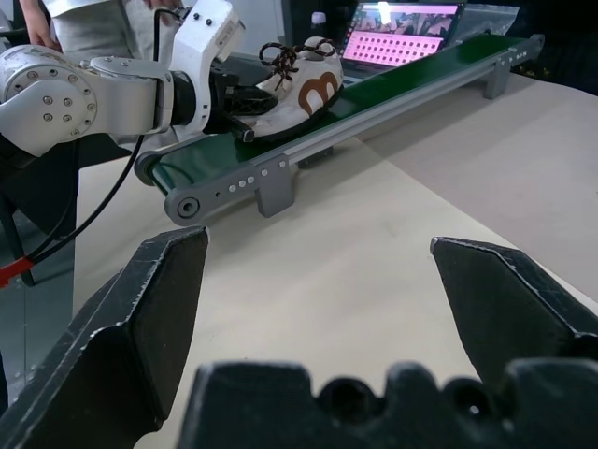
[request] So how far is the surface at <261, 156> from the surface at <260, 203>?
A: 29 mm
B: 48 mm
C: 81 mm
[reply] B: 48 mm
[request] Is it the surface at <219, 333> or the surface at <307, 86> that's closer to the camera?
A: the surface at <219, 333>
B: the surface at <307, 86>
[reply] A: the surface at <219, 333>
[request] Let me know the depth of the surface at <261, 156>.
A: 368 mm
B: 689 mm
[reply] A: 368 mm
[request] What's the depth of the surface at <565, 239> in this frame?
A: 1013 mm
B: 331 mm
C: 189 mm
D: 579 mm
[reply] B: 331 mm
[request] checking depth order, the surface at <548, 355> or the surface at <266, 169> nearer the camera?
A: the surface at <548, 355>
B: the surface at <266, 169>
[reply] A: the surface at <548, 355>
